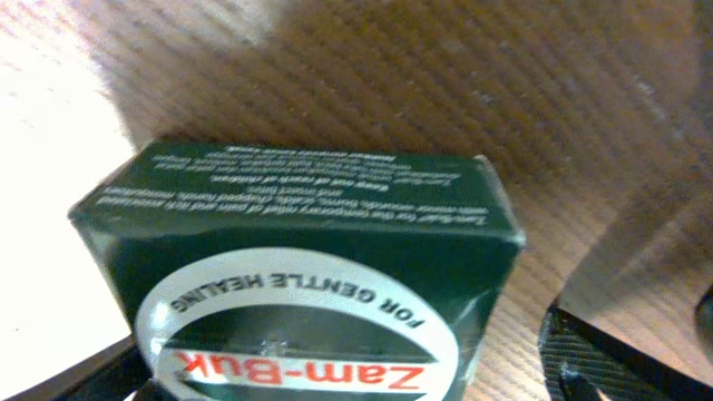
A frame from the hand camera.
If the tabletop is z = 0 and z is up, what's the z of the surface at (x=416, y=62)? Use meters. Around 0.000 m.
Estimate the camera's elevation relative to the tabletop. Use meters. Around 0.065 m.
